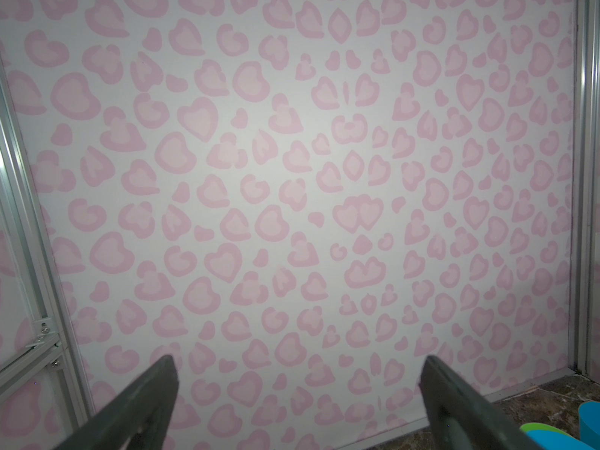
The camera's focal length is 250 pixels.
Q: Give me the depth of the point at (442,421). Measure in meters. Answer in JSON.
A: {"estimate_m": 0.082}
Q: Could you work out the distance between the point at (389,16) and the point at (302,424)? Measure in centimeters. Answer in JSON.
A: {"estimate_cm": 86.3}
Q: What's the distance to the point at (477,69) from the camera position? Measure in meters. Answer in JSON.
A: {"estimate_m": 0.589}
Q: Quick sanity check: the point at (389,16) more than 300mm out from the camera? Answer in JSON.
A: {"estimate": true}
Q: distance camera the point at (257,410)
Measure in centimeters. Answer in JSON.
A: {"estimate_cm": 55.4}
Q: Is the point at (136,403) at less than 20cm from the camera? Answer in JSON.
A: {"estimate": true}
